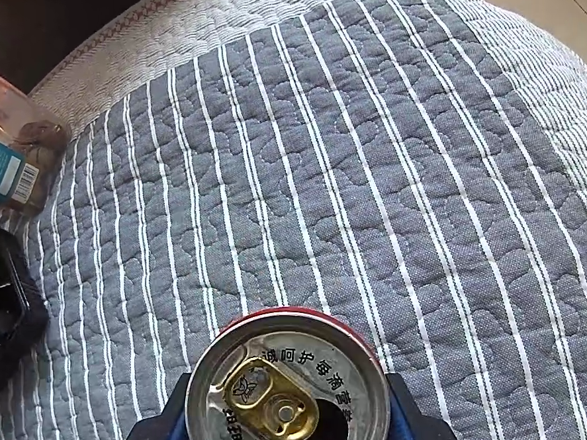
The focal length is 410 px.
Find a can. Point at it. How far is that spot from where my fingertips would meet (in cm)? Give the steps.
Where the fingertips would meet: pixel (295, 391), depth ≈ 12.9 cm
Can: pixel (288, 394), depth ≈ 9.4 cm
Ahead = object depth − fingertip depth = 9.4 − 12.9 = -3.5 cm
Right of the fingertips ≈ -0.2 cm
Down from the fingertips ≈ -0.9 cm
Distance = √(ahead² + right² + down²) = √((-3.5)² + (-0.2)² + (-0.9)²) = 3.6 cm
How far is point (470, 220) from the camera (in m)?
0.188
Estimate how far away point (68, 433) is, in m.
0.245
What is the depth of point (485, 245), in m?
0.183
